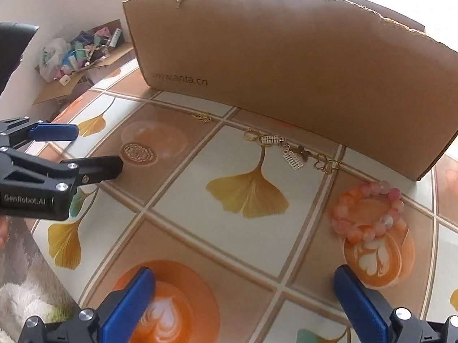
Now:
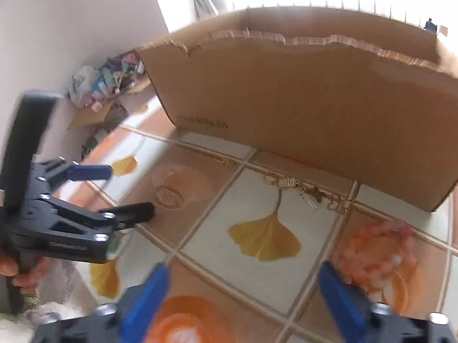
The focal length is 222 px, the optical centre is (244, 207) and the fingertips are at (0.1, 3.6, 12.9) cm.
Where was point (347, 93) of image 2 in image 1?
[344, 51]
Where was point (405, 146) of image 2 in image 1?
[396, 110]
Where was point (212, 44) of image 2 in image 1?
out of view
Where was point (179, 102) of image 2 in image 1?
[158, 57]
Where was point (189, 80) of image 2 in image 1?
[175, 32]
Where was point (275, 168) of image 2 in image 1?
[257, 126]
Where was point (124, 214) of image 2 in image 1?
[89, 167]
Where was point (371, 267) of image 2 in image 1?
[364, 227]
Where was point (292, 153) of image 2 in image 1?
[275, 112]
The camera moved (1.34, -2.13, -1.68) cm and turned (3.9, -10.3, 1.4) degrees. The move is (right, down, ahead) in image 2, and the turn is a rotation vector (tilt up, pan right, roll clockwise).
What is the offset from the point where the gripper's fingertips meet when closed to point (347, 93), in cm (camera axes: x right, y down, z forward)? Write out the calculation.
Same point in image 1: (344, 51)
Lens distortion: too large to triangulate
Estimated depth ≈ 11.0 cm
Right of the camera ≈ 6.2 cm
Down from the camera ≈ -6.8 cm
Offset = (right, down, depth) − fingertips = (6.2, -6.8, 11.0) − (0.1, 3.6, 12.9) = (6.1, -10.4, -1.9) cm
Between the fingers? no
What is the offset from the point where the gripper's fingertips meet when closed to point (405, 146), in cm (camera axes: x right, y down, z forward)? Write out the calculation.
Same point in image 1: (396, 110)
Lens distortion: too large to triangulate
Estimated depth ≈ 11.1 cm
Right of the camera ≈ 10.4 cm
Down from the camera ≈ -3.9 cm
Offset = (right, down, depth) − fingertips = (10.4, -3.9, 11.1) − (0.1, 3.6, 12.9) = (10.3, -7.5, -1.8) cm
Between the fingers? no
